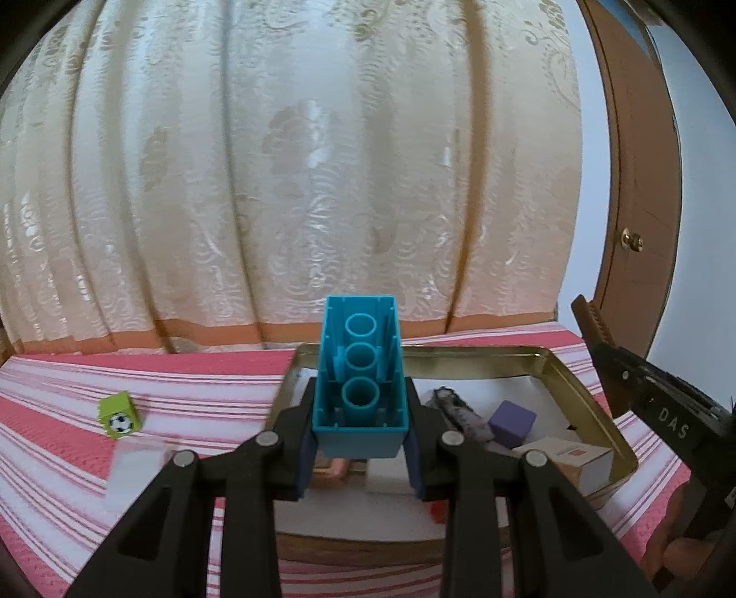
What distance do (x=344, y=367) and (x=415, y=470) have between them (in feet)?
0.169

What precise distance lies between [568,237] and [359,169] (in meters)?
0.365

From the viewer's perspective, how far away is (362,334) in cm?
11.7

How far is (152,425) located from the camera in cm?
21.1

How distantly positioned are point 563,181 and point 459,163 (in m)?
0.195

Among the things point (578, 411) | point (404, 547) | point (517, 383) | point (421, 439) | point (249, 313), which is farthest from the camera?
point (249, 313)

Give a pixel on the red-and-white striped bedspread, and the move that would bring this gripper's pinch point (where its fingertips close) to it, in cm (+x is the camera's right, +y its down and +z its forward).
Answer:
(207, 390), offset (-17.1, 5.1, 14.3)

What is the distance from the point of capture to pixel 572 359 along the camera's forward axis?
341 millimetres

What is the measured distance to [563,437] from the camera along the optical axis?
0.202 metres

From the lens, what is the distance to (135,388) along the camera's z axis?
25.3 centimetres

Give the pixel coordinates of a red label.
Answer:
(577, 451)

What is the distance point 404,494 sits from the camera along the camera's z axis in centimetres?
17.1

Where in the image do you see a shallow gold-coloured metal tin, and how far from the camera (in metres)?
(589, 416), 0.190 metres

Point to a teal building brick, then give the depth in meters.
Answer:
(360, 381), 0.095 meters

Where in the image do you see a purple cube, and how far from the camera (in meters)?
[510, 423], 0.208 meters

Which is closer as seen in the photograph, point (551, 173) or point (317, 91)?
point (317, 91)

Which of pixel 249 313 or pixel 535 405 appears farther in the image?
pixel 249 313

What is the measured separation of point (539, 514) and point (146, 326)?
16.73 inches

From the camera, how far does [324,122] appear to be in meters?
0.249

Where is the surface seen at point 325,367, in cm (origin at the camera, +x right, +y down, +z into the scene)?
(-1.3, 2.0, 10.5)

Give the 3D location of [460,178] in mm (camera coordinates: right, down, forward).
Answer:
(126, -170, 307)

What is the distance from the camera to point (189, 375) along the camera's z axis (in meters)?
0.294
